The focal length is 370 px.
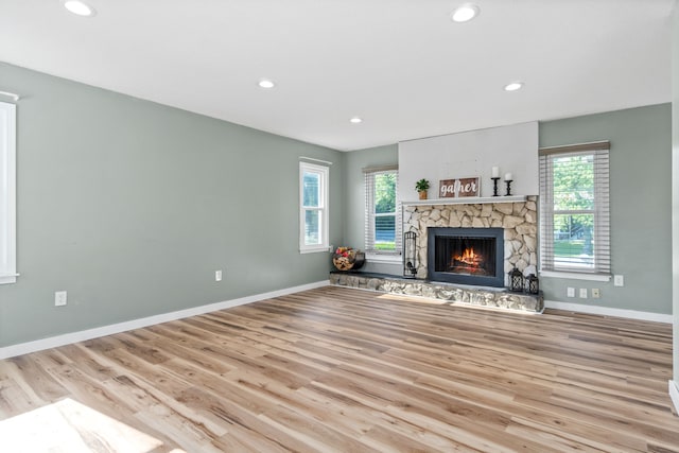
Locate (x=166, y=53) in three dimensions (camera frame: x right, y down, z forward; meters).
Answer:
(-1.32, -1.31, 2.80)

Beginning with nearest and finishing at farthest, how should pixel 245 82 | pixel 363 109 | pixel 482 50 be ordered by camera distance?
pixel 482 50, pixel 245 82, pixel 363 109

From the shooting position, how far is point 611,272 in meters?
4.27

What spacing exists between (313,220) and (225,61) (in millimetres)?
3413

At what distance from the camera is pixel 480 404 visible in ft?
7.12

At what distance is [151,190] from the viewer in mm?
3887

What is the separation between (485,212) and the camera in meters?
5.09

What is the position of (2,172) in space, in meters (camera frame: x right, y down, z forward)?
(-2.66, -0.43, 2.92)

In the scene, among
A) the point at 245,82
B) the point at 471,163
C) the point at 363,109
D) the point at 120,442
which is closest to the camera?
the point at 120,442

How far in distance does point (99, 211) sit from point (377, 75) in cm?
286

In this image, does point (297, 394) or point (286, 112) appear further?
point (286, 112)

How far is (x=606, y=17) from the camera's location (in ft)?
7.58

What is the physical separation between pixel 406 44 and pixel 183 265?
3.24 m

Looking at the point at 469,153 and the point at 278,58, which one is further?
the point at 469,153

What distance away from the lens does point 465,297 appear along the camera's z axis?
16.0 feet

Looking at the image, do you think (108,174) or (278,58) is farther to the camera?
(108,174)

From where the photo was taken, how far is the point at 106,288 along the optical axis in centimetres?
353

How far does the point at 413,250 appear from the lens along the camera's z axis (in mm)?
5766

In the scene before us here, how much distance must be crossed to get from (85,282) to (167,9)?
8.28ft

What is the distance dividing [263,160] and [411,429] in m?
4.04

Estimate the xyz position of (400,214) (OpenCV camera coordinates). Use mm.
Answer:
(984, -188, 5953)

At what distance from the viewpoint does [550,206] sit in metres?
4.64

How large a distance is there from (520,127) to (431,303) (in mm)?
2548
